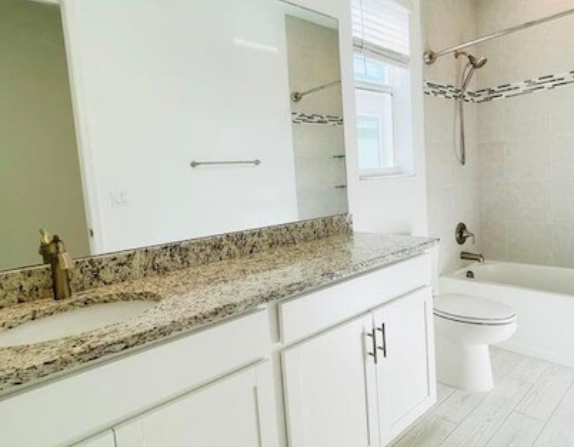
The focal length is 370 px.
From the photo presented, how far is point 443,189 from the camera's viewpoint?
2.55m

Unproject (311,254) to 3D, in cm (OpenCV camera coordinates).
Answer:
(10, 12, 144)

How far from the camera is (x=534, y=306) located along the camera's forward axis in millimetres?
2156

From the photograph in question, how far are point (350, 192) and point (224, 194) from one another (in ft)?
2.34

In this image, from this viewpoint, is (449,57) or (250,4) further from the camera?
(449,57)

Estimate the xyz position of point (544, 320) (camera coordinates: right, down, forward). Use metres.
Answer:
(1.56, 0.58, 2.12)

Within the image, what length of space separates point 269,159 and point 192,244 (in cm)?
53

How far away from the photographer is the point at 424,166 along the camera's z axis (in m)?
2.38

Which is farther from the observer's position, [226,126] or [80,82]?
[226,126]

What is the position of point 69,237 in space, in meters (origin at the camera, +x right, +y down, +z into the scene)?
(-0.66, 0.04, 1.18)

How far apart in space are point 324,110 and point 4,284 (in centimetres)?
143

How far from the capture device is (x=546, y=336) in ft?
6.97

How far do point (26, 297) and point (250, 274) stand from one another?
626mm

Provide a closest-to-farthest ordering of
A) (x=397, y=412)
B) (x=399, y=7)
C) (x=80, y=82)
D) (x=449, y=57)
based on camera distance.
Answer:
(x=80, y=82) → (x=397, y=412) → (x=399, y=7) → (x=449, y=57)

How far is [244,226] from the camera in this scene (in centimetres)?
158

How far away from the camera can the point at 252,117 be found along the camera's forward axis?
1606mm

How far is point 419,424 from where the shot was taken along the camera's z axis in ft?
5.63

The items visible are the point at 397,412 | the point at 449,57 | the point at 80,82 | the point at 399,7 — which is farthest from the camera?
the point at 449,57

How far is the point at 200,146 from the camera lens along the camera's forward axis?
4.78ft

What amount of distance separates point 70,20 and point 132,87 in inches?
9.5

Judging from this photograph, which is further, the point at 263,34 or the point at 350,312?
the point at 263,34

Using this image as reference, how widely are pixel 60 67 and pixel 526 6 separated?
2.97 m

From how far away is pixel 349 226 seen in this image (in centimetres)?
191
